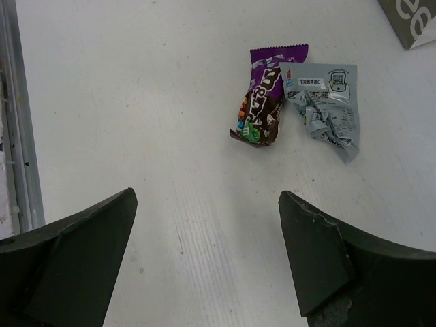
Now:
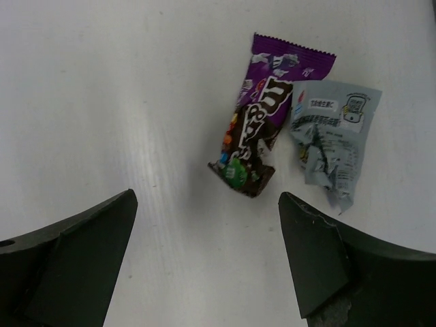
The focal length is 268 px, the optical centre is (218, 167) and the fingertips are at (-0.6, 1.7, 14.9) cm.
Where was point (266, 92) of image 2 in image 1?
[264, 78]
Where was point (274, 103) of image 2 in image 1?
[270, 81]
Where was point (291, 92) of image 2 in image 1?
[280, 72]
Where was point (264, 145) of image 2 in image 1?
[272, 118]
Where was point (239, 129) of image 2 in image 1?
[249, 104]
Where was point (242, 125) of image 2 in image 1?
[250, 101]
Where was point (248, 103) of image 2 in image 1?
[253, 88]
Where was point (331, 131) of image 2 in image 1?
[325, 101]
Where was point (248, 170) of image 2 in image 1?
[260, 130]
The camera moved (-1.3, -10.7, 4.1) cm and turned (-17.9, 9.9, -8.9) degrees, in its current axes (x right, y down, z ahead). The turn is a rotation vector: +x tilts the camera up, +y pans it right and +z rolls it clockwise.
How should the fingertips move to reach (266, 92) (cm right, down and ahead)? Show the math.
Same point in image 1: (264, 78)
Lens distortion: small
With the camera's turn undone = (264, 78) rotated by (17.9, -9.9, 8.9) degrees = (243, -20)
Disparity in y = -20 − 92 = -112 px
Pixels from centre = -20 − 167 = -187 px
Depth = (focal length × move down − pixels from centre × move ahead) ÷ disparity = (268 × (-10.7) − (-187) × 4.1) ÷ (-112) = (-2867.6 − (-766.7)) ÷ (-112) = -2100.9 ÷ (-112) = 18.8 cm
Right of the camera = (x − centre x) × depth ÷ focal length = (266 − 218) × 18.8 ÷ 268 = 3.4 cm
Down from the camera = (y − centre y) × depth ÷ focal length = (92 − 167) × 18.8 ÷ 268 = -5.3 cm
From the fingertips = (right, down, depth) − fingertips = (3.4, -5.3, 18.8) − (-0.6, 1.7, 14.9) = (4.0, -7.0, 3.9) cm
Between the fingers? no
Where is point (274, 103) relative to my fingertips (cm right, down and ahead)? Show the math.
Same point in image 1: (270, 81)
Lens distortion: small
With the camera's turn undone = (270, 81) rotated by (17.9, -9.9, 8.9) degrees = (249, -14)
Disparity in y = -14 − 103 = -117 px
Pixels from centre = -14 − 167 = -181 px
Depth = (focal length × move down − pixels from centre × move ahead) ÷ disparity = (268 × (-10.7) − (-181) × 4.1) ÷ (-117) = (-2867.6 − (-742.1)) ÷ (-117) = -2125.5 ÷ (-117) = 18.2 cm
Right of the camera = (x − centre x) × depth ÷ focal length = (274 − 218) × 18.2 ÷ 268 = 3.8 cm
Down from the camera = (y − centre y) × depth ÷ focal length = (103 − 167) × 18.2 ÷ 268 = -4.3 cm
From the fingertips = (right, down, depth) − fingertips = (3.8, -4.3, 18.2) − (-0.6, 1.7, 14.9) = (4.4, -6.0, 3.3) cm
Between the fingers? no
